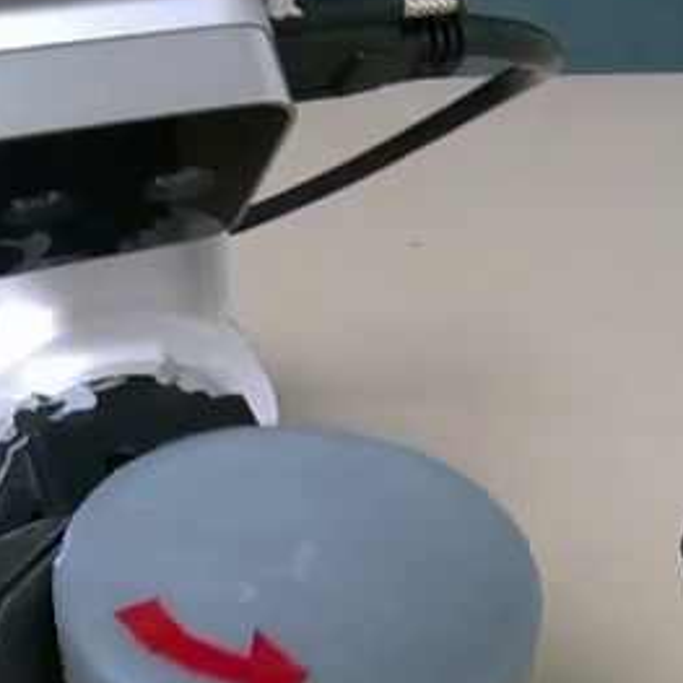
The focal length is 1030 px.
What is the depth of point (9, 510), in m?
0.157
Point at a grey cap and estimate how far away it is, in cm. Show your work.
Location: (302, 608)
Opposite edges: (55, 611), (538, 611)
Size in pixels = 538 - 55 = 483 px
Physical size ≈ 4.7 cm
Depth = focal length · physical size / size in pixels = 1030 · 4.7 / 483 = 10.0 cm
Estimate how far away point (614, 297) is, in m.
0.408
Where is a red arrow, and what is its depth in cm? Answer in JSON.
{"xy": [260, 673], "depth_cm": 9.4}
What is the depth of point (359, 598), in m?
0.101
